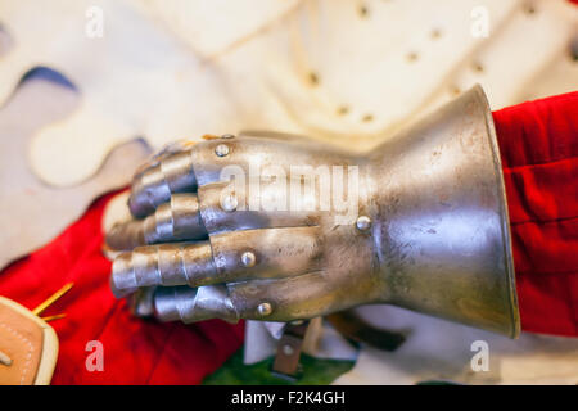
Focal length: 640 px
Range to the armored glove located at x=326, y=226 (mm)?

465

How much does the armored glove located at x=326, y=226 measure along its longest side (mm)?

290

